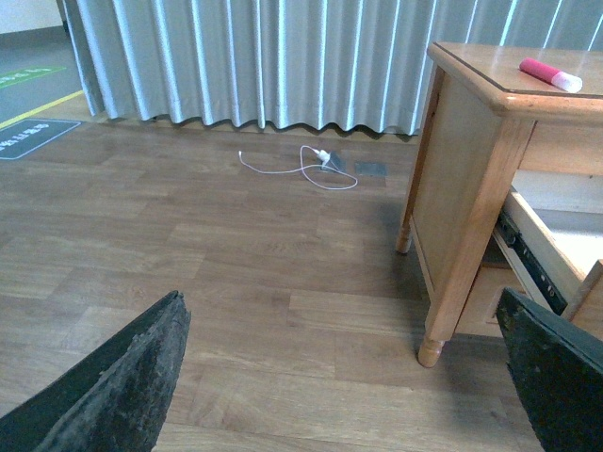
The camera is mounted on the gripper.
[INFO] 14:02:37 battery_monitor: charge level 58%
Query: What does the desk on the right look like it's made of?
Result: It looks like it's made of wood.
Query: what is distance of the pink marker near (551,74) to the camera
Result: ~0.43 m
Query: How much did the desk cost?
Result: The photo can't tell me that.
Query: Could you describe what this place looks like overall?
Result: It's an indoor room with a brown plank floor and pale pleated curtains along the back. A wooden desk with an open drawer stands on the right with a pink cylindrical item on top, and a white cable lies on the floor. Dark gripper fingers show at the lower left and right edges.
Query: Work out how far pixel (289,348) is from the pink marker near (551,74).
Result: ~0.60 m
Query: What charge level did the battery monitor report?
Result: It reported a charge level of 58%.
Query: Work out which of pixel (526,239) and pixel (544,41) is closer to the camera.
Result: Pixel (526,239)
